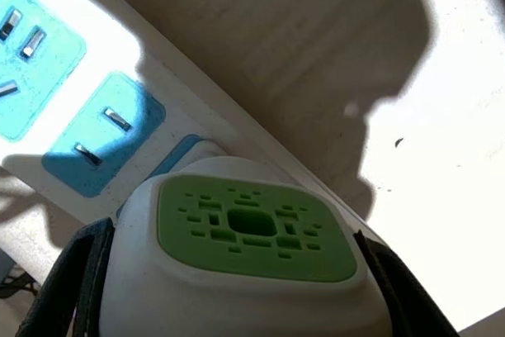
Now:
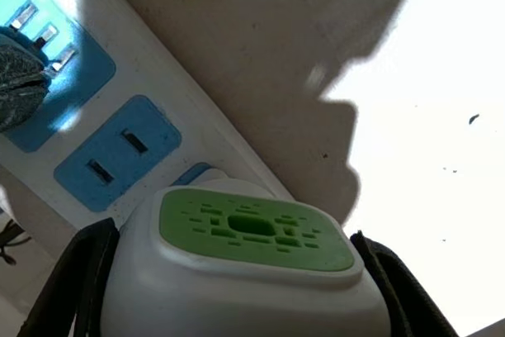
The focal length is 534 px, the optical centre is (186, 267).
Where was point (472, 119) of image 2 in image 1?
[397, 141]
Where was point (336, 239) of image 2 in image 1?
on the gripper
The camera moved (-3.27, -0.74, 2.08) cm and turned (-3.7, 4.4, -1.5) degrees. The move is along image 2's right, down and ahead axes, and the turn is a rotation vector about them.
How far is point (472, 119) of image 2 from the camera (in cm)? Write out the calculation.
Same point in image 1: (397, 141)
Lens distortion: small
Without the rotation = (397, 141) rotated by (3.7, -4.4, 1.5) degrees = (358, 113)
Disparity in x = 358 − 472 = -114 px
Pixels from centre = 358 − 186 = 172 px
Depth = (focal length × move right − pixels from centre × move ahead) ÷ disparity = (534 × (-3.27) − 172 × 2.08) ÷ (-114) = (-1746.18 − 357.76) ÷ (-114) = -2103.94 ÷ (-114) = 18.5 cm
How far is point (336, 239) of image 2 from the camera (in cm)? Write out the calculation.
Same point in image 1: it moves with the camera, so can't triangulate
Depth ≈ 9.8 cm
